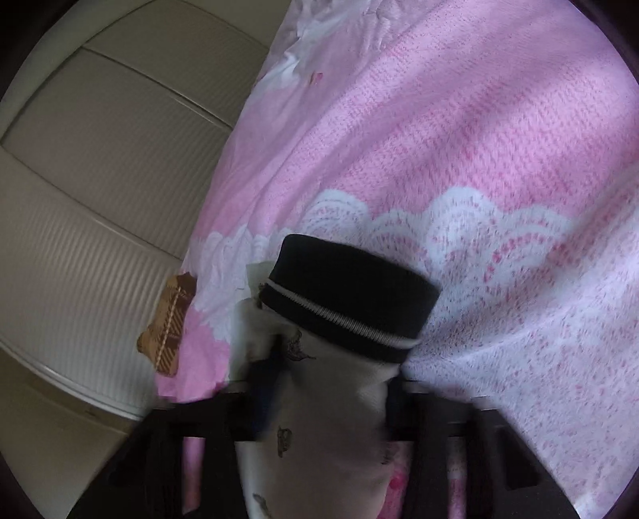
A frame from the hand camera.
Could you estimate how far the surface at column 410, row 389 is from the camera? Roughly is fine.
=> 8 centimetres
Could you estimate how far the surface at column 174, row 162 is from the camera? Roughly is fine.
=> 107 centimetres
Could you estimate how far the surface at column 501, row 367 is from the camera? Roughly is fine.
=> 5 centimetres
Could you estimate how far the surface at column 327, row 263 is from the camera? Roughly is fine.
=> 7 centimetres
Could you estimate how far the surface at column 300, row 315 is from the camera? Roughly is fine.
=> 8 centimetres
